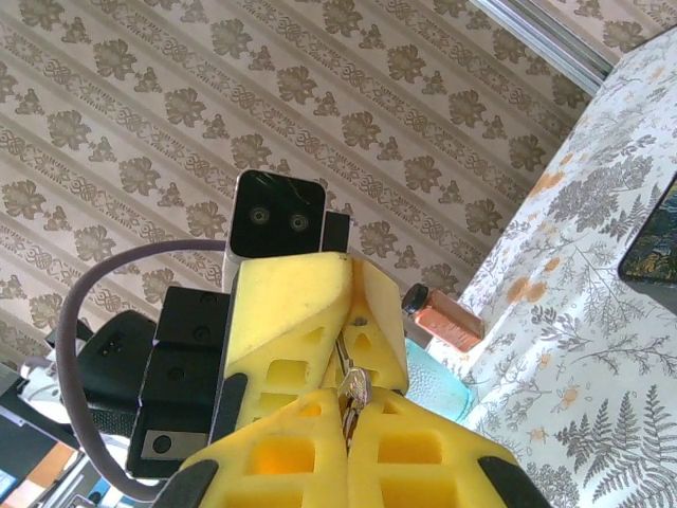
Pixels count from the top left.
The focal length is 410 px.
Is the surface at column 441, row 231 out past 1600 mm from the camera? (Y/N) N
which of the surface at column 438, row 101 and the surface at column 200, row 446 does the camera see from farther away surface at column 438, row 101
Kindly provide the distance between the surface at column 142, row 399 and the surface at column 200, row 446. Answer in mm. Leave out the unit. 26
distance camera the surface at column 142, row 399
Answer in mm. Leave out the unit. 142
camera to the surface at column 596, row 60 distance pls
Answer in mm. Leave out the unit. 714
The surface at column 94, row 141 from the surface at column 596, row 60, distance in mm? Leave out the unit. 878
